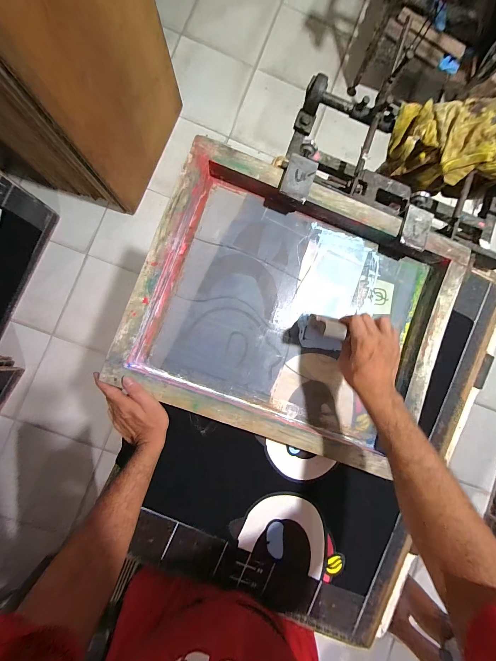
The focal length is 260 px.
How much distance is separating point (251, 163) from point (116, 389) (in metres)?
0.470

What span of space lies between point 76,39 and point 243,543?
1.319m

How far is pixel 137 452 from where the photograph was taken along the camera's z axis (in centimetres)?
42.3

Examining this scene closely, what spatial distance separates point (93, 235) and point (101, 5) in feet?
2.452

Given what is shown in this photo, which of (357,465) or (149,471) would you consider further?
(357,465)

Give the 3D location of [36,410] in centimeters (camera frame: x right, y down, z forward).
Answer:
(-95.2, 36.1, 118.7)

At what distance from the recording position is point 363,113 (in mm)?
544

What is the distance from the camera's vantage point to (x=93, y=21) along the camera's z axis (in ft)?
2.491

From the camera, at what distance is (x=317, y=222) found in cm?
53.6

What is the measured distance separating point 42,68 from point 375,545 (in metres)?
1.341

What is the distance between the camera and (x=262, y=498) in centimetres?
51.1

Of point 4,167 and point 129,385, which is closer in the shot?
point 129,385

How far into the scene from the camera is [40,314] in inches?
46.69

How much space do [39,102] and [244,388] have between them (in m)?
0.905

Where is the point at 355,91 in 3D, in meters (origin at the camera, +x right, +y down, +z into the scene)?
(0.554, -1.242, 1.365)

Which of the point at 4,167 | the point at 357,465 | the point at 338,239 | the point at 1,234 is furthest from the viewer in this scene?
the point at 4,167

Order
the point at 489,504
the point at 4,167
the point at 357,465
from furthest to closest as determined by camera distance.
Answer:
the point at 489,504, the point at 4,167, the point at 357,465

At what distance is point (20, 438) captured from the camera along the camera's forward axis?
1190 millimetres

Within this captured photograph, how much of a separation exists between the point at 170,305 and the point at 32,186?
127.0 cm

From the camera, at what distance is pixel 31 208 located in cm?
109.2

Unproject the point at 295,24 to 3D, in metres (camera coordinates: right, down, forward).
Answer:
(0.251, -1.615, 1.390)

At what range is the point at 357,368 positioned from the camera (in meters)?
0.396

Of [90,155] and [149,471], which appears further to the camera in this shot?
[90,155]
